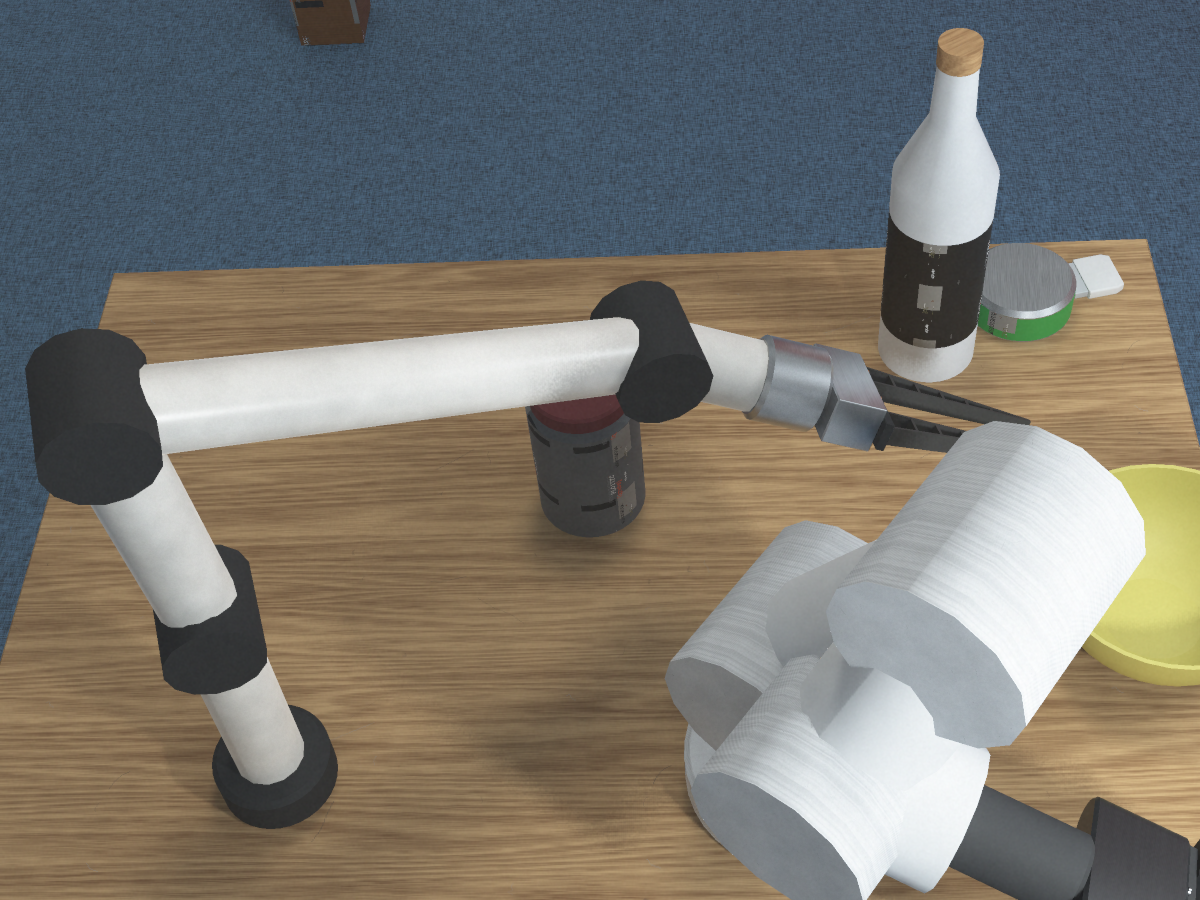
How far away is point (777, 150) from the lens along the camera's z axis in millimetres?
2455

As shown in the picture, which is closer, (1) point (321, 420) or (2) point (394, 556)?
(1) point (321, 420)

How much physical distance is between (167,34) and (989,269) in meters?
1.809

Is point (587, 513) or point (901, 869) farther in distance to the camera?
point (587, 513)

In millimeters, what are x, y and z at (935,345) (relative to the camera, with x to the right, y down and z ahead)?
(259, -81, 1290)

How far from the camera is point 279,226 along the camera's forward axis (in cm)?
243.1

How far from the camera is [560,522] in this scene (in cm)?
124.3

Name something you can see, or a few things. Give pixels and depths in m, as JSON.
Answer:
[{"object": "plug", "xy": [1096, 277], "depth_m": 1.369}, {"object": "can", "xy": [1026, 293], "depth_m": 1.328}]

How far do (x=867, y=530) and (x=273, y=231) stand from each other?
1415 mm

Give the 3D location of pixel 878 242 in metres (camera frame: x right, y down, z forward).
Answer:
(0.386, -0.288, 2.321)

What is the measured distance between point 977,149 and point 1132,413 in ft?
0.867

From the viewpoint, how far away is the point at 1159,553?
3.914ft

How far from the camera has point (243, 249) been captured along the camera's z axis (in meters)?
2.406

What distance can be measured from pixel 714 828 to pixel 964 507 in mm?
249

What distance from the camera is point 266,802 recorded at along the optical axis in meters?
1.095

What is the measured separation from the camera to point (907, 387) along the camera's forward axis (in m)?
1.116

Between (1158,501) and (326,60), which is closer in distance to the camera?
(1158,501)

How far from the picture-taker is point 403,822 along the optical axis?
1.117 meters
